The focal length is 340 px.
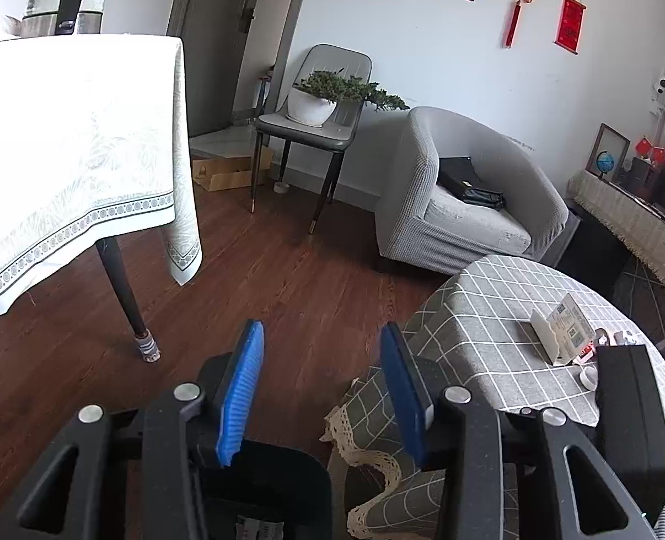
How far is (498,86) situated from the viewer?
4.515 feet

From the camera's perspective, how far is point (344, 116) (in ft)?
4.94

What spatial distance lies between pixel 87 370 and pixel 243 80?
2603mm

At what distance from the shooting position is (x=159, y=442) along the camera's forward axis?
2.53 inches

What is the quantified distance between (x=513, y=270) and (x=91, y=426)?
1.764ft

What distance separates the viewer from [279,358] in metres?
0.89

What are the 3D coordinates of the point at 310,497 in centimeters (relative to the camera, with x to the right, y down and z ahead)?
(-2.9, 34.9, 43.2)

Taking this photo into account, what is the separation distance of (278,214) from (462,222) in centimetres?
83.7

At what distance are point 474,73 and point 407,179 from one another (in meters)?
0.84

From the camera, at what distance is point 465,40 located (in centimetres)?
129.9

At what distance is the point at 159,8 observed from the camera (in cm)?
136.9

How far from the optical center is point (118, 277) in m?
0.57

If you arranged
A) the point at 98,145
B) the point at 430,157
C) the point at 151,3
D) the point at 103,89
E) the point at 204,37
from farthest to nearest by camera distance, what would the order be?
the point at 204,37, the point at 151,3, the point at 430,157, the point at 98,145, the point at 103,89

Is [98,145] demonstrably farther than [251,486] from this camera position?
No

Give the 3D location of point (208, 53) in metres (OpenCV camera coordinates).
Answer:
(-0.899, -1.561, 1.970)

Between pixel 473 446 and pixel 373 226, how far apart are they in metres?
1.67

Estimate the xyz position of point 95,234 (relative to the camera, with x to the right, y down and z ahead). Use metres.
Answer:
(-0.327, -0.043, 0.385)

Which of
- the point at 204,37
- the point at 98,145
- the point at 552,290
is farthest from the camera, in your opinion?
the point at 204,37

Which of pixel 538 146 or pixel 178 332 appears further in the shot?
pixel 538 146

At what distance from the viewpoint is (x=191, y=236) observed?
56.0cm

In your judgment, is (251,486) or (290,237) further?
(290,237)

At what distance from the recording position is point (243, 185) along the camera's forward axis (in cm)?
168.9

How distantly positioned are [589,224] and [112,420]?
1885 millimetres
